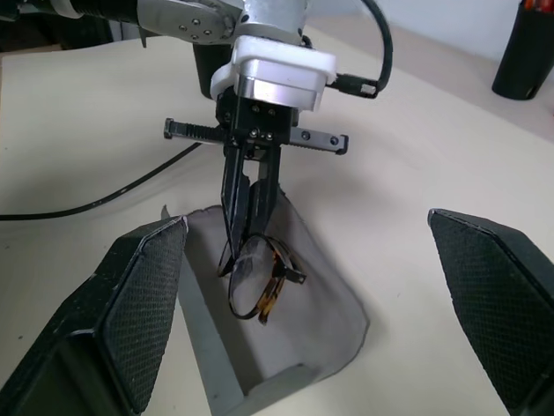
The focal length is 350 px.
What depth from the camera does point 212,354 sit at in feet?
0.716

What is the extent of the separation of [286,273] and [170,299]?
0.576 ft

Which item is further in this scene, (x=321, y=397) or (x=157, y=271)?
(x=321, y=397)

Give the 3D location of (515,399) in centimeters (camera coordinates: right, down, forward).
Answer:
(4.6, 3.7, 6.6)

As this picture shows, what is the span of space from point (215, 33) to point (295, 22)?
0.240ft

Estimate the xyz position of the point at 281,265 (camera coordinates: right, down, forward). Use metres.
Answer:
(0.003, 0.043, 0.257)

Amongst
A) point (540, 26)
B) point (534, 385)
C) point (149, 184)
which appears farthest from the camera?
point (540, 26)

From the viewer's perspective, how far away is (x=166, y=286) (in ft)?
0.273

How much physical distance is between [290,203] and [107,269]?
0.258 m

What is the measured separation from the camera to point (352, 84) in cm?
25.0

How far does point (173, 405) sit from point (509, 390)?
183 mm

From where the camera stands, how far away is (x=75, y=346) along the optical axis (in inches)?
2.18

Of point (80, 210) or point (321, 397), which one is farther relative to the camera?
point (80, 210)

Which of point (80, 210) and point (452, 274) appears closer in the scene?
point (452, 274)

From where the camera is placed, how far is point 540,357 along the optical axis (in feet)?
0.198

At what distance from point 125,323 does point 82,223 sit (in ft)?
0.921

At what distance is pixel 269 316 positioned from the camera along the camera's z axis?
23.9 cm

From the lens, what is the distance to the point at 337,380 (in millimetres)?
209

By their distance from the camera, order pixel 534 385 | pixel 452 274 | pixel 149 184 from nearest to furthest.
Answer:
pixel 534 385
pixel 452 274
pixel 149 184

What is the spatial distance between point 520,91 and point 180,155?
0.494m

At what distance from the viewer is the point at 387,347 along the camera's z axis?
0.224 metres

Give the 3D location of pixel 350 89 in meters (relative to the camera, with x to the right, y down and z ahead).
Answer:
(0.054, -0.086, 0.252)

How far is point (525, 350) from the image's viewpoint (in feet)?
0.209
